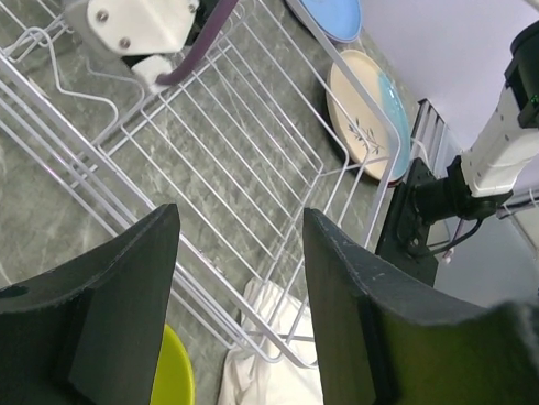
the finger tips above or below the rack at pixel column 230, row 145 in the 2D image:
Below
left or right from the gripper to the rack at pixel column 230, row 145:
Left
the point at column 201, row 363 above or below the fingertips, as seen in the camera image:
Below
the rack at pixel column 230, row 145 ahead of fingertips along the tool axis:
9.6 in
